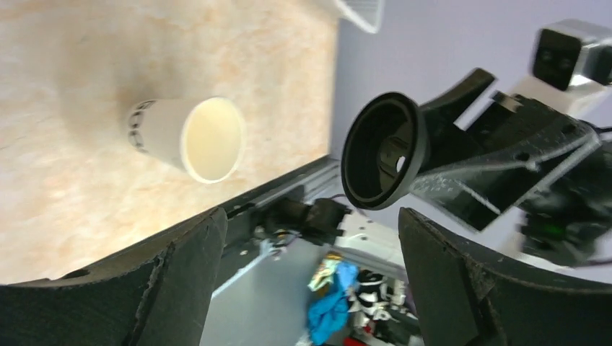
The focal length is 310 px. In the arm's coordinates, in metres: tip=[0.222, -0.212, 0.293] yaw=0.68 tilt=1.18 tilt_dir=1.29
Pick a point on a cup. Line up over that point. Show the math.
Cup: pixel (185, 131)
Going straight down, the gripper lands at: (25, 149)
Offset right in the picture ≈ 0.077 m
Offset up in the picture ≈ 0.012 m
Picture right, in the arm's axes = (cos(yaw), sin(yaw)) = (cos(0.68), sin(0.68)) = (0.778, 0.629)
Picture up, in the arm's axes = (-sin(yaw), cos(yaw)) = (-0.629, 0.778)
Move = offset right · picture right + offset up · picture up = 0.077 · (0.778, 0.629) + 0.012 · (-0.629, 0.778) = (0.052, 0.058) m
Goal = tip + move = (0.222, -0.212) + (0.052, 0.058) = (0.274, -0.154) m
Distance to move = √(0.052² + 0.058²) = 0.078 m
Already lined up (within 0.02 m)? 0.078 ≥ 0.02, so no
